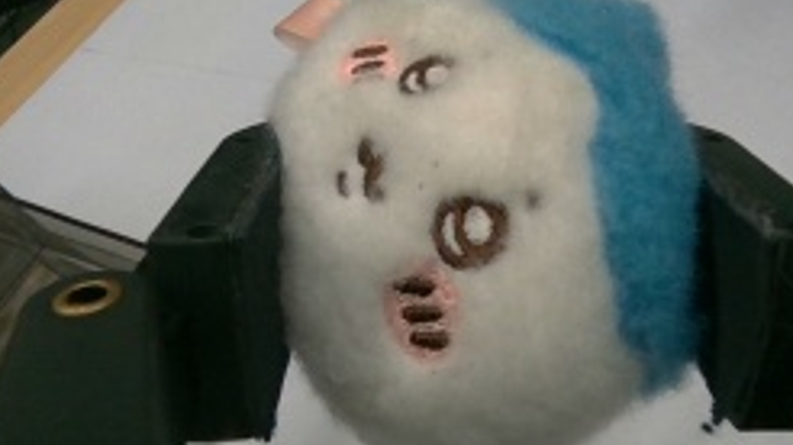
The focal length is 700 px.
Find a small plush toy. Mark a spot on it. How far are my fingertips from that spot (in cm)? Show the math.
Where the fingertips would meet: at (466, 189), depth ≈ 10.8 cm
Small plush toy: at (494, 175), depth ≈ 7.5 cm
Forward = object depth − fingertip depth = 7.5 − 10.8 = -3.3 cm
Right of the fingertips ≈ 0.2 cm
Down from the fingertips ≈ 0.0 cm
Straight-line distance = √(forward² + right² + down²) = √((-3.3)² + 0.2² + 0.0²) = 3.3 cm
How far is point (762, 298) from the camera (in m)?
0.074
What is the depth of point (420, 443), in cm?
7.9
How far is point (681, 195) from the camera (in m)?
0.082
